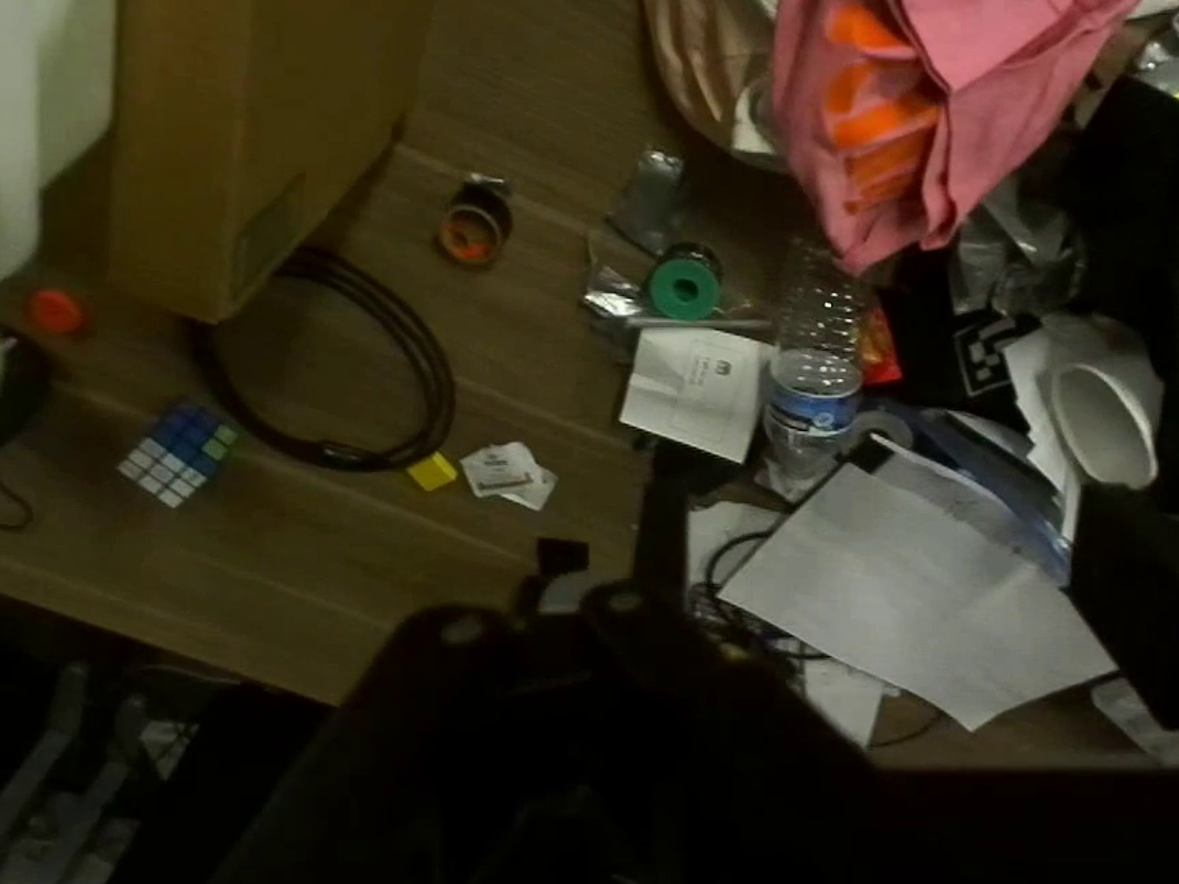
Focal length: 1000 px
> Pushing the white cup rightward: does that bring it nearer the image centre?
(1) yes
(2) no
2
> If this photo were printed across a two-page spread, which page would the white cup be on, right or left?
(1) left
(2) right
2
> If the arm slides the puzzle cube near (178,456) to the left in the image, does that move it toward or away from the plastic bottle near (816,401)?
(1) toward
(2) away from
2
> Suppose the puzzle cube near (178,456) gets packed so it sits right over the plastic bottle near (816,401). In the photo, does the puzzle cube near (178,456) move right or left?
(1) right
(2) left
1
